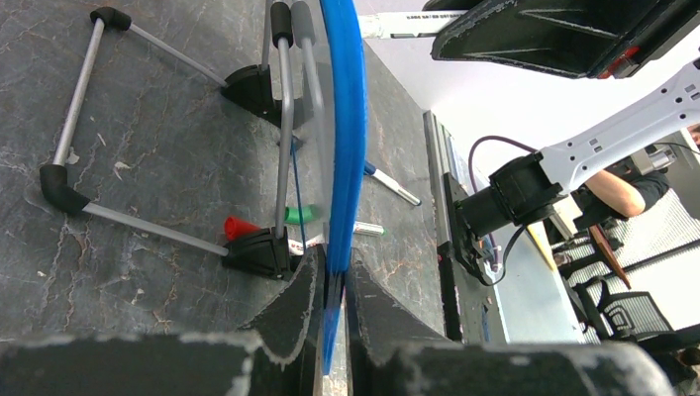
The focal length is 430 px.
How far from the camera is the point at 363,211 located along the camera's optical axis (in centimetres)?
43.0

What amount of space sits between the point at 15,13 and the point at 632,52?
310 millimetres

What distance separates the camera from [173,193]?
0.819ft

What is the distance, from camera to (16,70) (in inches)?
8.21

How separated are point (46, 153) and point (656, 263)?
3.487 meters

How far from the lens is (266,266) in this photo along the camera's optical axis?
0.852 ft

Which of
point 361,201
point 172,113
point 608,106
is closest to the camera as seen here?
point 172,113

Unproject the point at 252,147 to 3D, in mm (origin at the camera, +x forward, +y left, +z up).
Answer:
(335, 76, 40)

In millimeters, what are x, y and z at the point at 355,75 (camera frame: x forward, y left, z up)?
(83, -1, 24)

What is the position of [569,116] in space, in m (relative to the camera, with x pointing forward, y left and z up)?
(0.890, -0.454, 0.169)

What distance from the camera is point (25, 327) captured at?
160 mm

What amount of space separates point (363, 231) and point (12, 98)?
28.0cm

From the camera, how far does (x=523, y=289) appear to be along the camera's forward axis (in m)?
0.751

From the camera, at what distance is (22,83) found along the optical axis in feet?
0.682

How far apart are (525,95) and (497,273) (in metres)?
0.407

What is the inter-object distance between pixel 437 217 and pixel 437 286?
138mm

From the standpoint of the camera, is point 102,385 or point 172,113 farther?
point 172,113

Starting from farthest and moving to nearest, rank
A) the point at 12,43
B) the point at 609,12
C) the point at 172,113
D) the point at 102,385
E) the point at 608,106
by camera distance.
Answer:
1. the point at 608,106
2. the point at 172,113
3. the point at 12,43
4. the point at 609,12
5. the point at 102,385

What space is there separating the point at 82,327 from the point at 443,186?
22.04 inches

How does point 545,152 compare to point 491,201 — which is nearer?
point 545,152

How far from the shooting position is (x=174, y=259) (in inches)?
8.99

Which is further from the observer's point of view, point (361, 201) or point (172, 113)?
point (361, 201)

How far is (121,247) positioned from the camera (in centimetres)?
20.7
